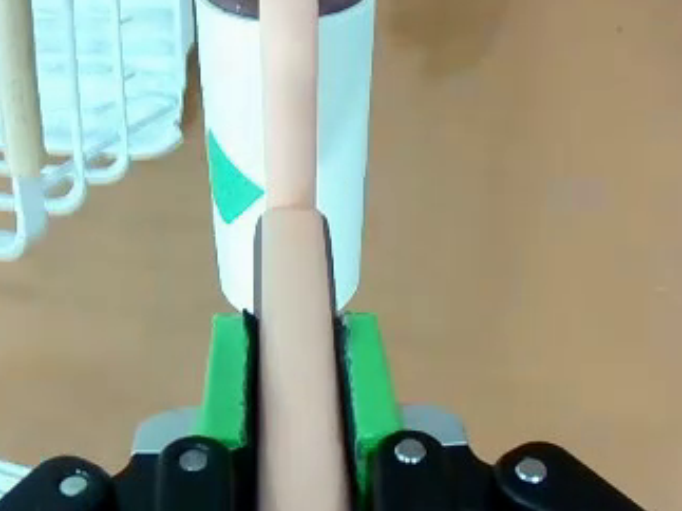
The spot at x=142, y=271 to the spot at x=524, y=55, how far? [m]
I'd say 0.231 metres.
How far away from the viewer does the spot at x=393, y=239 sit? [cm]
It's 37.5 centimetres away.
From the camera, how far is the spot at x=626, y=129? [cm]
It's 33.3 centimetres away.
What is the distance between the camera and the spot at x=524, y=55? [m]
Approximately 0.328 metres.
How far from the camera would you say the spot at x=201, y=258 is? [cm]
Close to 40.1 centimetres.
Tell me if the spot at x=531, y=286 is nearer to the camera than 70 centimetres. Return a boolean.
True
